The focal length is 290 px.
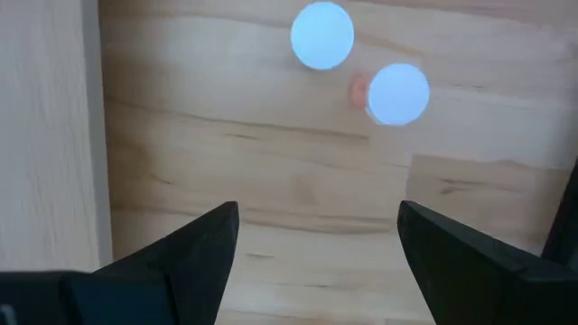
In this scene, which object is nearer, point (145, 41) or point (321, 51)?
point (321, 51)

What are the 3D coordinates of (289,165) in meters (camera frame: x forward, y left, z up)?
(0.204, 0.003, -0.001)

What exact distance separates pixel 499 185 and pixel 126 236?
0.282 m

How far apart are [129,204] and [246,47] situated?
0.143 m

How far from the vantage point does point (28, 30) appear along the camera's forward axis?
14.9 cm

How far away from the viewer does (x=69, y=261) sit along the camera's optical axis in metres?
0.182

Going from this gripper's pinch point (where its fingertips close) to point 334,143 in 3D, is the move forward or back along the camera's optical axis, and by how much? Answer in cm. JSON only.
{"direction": "forward", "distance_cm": 9.1}

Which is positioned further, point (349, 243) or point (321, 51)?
point (349, 243)

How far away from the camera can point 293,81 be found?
189 millimetres

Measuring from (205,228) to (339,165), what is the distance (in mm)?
137

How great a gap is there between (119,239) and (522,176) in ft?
1.000

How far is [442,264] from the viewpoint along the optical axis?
3.11 inches

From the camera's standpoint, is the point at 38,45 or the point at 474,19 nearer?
the point at 38,45

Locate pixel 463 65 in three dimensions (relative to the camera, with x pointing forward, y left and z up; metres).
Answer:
(0.186, -0.109, 0.063)

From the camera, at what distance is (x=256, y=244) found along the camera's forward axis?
0.221 m

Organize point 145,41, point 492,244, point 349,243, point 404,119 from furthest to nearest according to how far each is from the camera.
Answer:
1. point 349,243
2. point 145,41
3. point 404,119
4. point 492,244

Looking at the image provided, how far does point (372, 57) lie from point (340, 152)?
65 mm

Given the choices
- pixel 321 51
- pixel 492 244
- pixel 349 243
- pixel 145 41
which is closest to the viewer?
pixel 492 244

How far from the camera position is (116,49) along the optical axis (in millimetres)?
190

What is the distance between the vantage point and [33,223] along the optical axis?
176 mm

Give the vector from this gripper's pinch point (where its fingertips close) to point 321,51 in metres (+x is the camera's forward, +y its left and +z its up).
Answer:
(0.002, 0.000, 0.061)

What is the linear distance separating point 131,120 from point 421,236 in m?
0.196

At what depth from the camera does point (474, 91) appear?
0.192 meters

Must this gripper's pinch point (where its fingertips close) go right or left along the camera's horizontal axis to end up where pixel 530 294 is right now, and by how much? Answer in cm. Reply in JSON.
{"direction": "right", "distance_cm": 3.3}

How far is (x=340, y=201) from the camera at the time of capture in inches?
8.33

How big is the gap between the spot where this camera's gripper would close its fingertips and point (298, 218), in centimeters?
10.9

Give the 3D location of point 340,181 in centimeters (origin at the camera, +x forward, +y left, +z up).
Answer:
(20.7, -3.2, -1.3)
